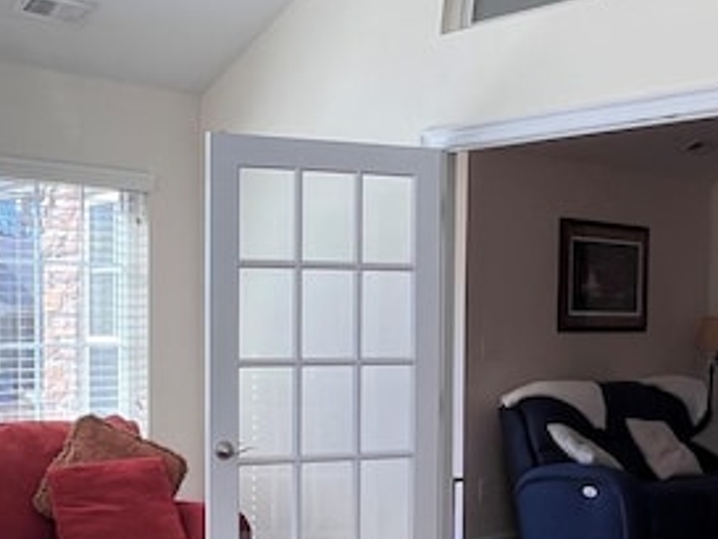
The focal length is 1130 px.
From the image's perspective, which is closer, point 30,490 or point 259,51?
point 30,490

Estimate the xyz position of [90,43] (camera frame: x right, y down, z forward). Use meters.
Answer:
(-1.10, -0.92, 4.72)

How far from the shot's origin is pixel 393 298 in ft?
13.5

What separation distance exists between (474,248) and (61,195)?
2.48 metres

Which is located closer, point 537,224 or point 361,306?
point 361,306

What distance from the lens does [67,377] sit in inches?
195

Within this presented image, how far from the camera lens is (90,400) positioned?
16.4 ft

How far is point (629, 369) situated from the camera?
7561 mm

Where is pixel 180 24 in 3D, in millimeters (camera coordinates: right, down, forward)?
(-741, -1002, 4761)

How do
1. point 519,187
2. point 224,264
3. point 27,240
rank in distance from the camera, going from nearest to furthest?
point 224,264 → point 27,240 → point 519,187

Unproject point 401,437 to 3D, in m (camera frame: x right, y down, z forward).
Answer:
(0.15, 0.61, 4.06)

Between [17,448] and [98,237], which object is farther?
[98,237]

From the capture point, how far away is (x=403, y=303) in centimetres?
410

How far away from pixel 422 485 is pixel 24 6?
7.69 ft

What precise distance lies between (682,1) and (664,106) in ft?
1.04

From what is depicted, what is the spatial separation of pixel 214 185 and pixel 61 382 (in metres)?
1.63

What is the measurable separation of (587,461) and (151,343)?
8.21 ft

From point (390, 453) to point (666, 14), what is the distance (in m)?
1.71

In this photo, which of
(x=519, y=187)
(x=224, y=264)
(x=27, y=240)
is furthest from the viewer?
(x=519, y=187)

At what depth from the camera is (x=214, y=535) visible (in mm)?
3735

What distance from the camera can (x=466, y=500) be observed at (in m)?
6.36

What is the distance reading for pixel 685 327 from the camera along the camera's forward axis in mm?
8065

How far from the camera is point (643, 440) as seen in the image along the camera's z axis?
6.64 metres
